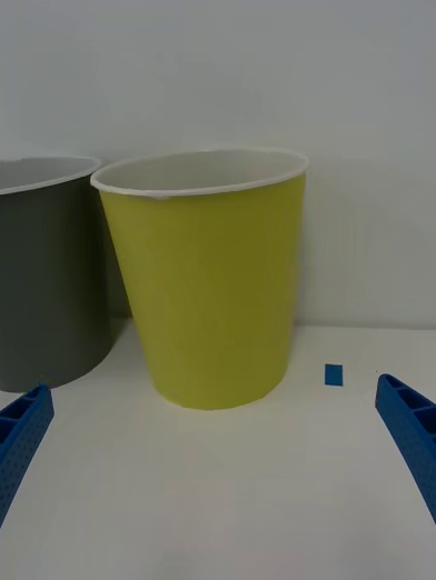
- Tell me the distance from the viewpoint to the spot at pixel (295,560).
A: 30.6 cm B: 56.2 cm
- A
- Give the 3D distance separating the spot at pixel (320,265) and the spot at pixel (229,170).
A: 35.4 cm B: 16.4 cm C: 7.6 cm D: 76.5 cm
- B
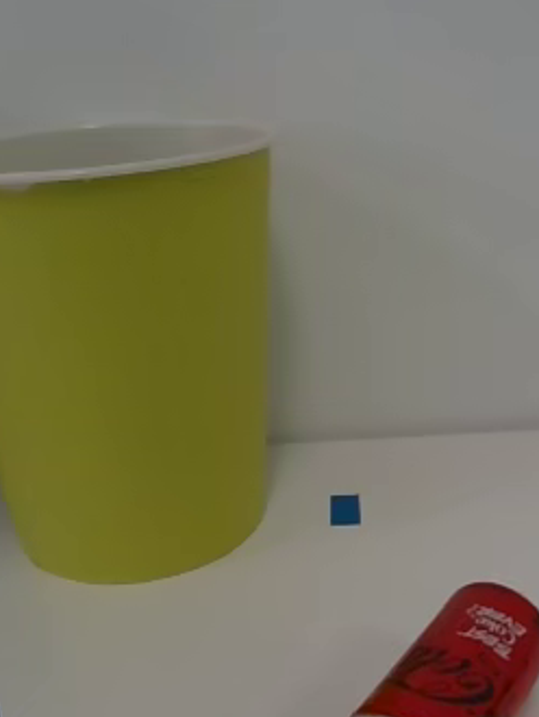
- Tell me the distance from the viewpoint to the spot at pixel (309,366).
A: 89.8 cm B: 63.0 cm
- B
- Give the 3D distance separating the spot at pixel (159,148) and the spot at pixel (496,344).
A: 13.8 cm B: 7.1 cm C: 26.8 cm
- C
